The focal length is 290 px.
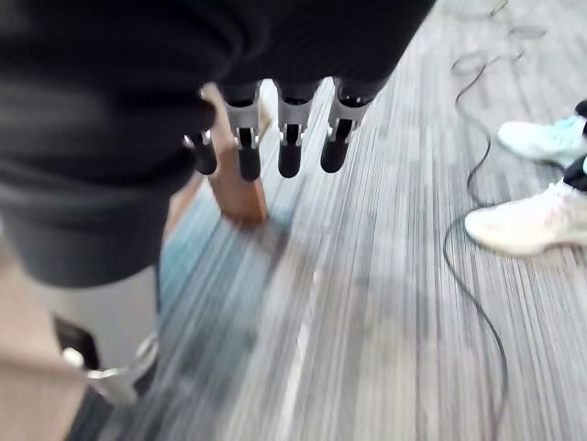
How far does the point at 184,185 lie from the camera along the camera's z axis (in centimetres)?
9.1

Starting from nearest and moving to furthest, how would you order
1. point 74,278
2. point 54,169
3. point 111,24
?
point 111,24
point 54,169
point 74,278

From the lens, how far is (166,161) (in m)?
0.08

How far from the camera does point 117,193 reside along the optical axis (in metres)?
0.07

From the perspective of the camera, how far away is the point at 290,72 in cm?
7.6

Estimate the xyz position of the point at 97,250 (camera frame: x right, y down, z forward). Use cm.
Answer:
(-5.9, 0.4, 9.0)

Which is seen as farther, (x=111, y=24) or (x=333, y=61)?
(x=333, y=61)

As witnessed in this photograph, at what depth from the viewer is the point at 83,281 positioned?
0.331 ft

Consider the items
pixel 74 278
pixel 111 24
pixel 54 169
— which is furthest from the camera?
pixel 74 278

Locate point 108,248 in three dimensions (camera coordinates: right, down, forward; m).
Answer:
(-0.056, 0.003, 0.091)

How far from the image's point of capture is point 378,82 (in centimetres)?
8.8

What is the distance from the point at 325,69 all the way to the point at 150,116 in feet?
0.15

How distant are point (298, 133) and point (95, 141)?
4.47 inches

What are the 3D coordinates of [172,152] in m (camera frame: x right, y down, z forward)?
(-0.031, -0.023, 0.079)

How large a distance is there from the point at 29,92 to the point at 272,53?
49 millimetres

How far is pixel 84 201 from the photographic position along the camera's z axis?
0.07 m

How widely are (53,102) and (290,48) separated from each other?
5.0 centimetres

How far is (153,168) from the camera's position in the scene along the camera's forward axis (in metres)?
0.08

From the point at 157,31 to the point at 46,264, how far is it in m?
0.08

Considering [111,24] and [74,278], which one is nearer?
[111,24]

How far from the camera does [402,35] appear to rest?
2.80 inches

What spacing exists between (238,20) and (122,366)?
0.17m

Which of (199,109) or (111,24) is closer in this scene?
(111,24)
